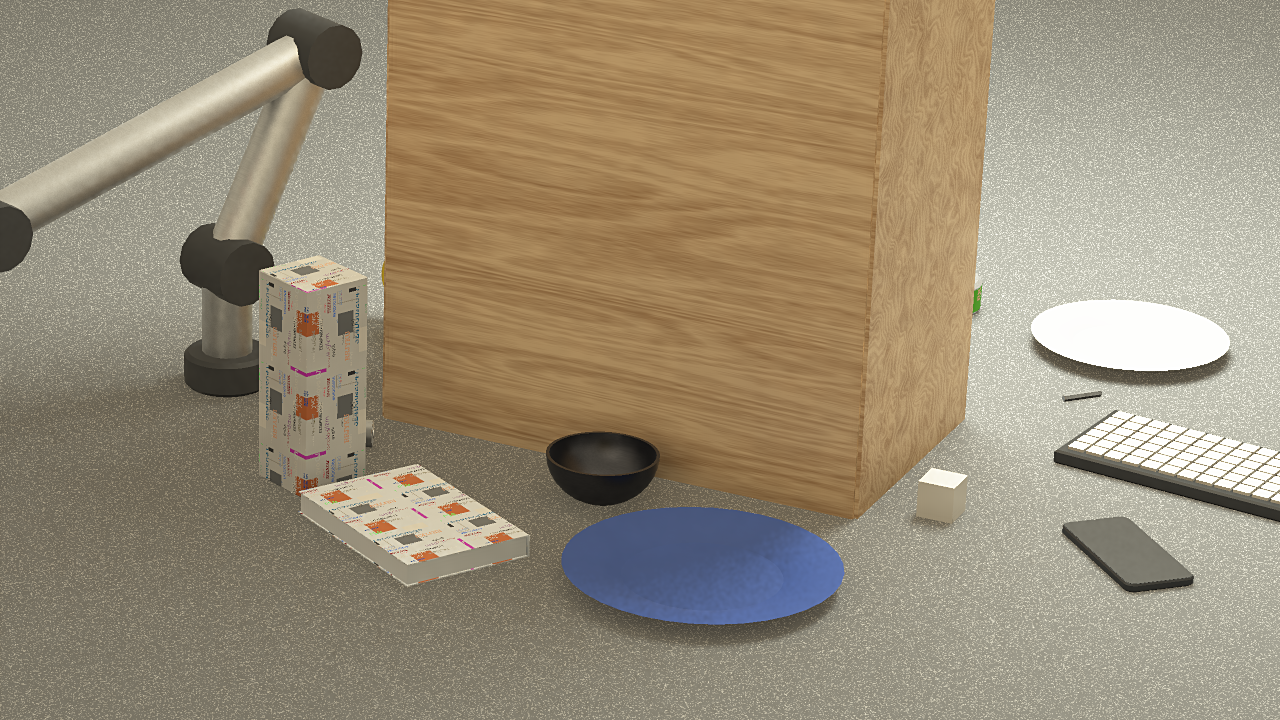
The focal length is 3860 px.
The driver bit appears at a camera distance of 3.83 meters.
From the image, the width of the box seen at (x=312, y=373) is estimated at 0.10 meters.
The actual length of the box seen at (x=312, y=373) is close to 0.21 meters.
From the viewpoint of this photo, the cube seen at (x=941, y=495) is 3.53 meters away.
